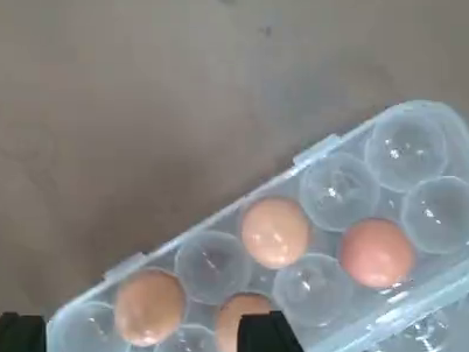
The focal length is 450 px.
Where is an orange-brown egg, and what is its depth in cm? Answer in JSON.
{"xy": [246, 303], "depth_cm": 29.6}
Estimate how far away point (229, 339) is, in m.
0.286
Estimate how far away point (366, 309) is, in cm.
29.5
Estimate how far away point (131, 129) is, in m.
0.320
